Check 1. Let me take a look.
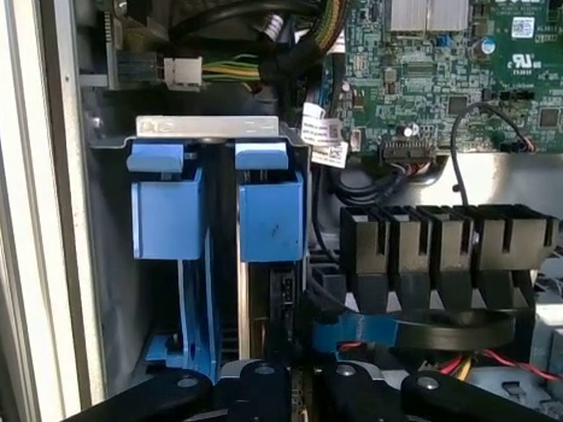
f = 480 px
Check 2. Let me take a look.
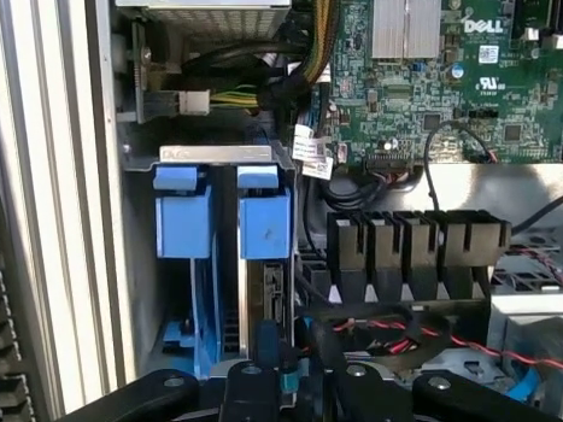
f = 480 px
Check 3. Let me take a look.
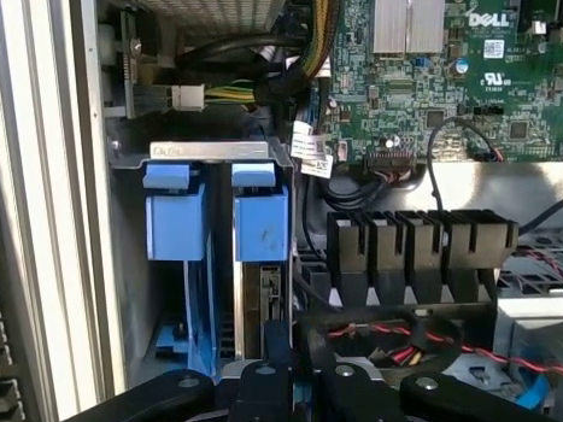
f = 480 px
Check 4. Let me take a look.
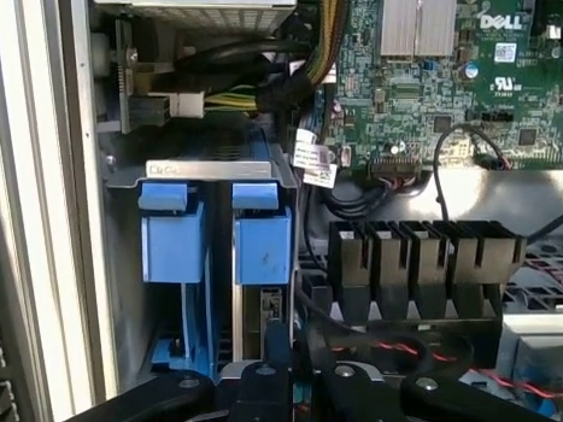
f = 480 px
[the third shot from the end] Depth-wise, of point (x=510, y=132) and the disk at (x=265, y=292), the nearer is the disk at (x=265, y=292).
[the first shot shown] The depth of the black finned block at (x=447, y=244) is 232 millimeters.
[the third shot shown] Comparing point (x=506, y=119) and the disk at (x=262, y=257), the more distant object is point (x=506, y=119).
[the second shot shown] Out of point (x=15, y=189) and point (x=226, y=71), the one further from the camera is point (x=15, y=189).
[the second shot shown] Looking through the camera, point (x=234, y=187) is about 227 millimeters away.
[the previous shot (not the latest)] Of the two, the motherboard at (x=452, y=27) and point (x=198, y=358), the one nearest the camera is point (x=198, y=358).
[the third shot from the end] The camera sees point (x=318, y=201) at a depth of 345 millimeters.
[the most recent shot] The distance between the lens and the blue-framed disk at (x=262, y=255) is 179 millimeters.
